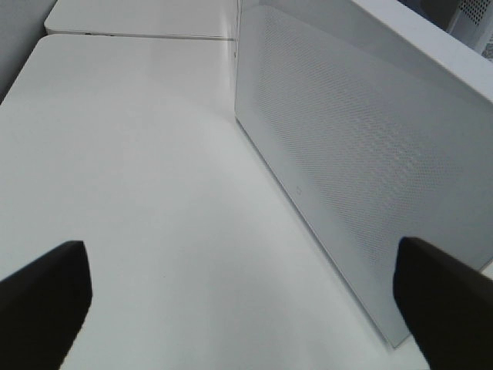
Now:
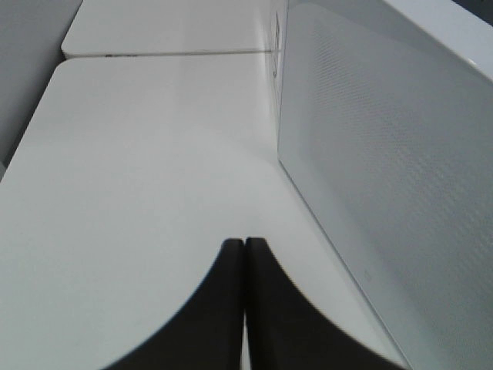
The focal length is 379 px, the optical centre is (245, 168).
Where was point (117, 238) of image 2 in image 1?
[94, 170]
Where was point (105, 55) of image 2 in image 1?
[85, 33]
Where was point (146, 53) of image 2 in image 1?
[123, 34]
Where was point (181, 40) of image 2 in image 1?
[154, 26]
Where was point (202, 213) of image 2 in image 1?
[169, 154]
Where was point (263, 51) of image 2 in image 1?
[226, 39]
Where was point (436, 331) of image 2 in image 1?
[342, 209]
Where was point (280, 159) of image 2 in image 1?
[236, 118]
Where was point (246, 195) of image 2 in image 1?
[207, 142]
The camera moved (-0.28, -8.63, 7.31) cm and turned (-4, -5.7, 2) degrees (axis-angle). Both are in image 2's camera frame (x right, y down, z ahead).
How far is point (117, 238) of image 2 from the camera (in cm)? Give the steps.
Same point in image 1: (94, 170)
Lens distortion: small
Corrected for the turn = (94, 170) rotated by (4, 5.7, -2) degrees = (136, 148)
Disparity in y = 148 - 238 = -90 px
Pixels from centre = 148 - 168 = -20 px
Depth = (focal length * move down - pixels from centre * move ahead) / disparity = (379 * (-8.63) - (-20) * 7.31) / (-90) = (-3270.77 - (-146.2)) / (-90) = -3124.57 / (-90) = 34.7 cm
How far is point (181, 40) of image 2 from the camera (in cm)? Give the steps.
Same point in image 1: (154, 26)
Lens distortion: small
Corrected for the turn = (154, 26) rotated by (4, 5.7, -2) degrees = (186, 1)
Disparity in y = 1 - 40 = -39 px
Pixels from centre = 1 - 168 = -167 px
Depth = (focal length * move down - pixels from centre * move ahead) / disparity = (379 * (-8.63) - (-167) * 7.31) / (-39) = (-3270.77 - (-1220.77)) / (-39) = -2050 / (-39) = 52.6 cm
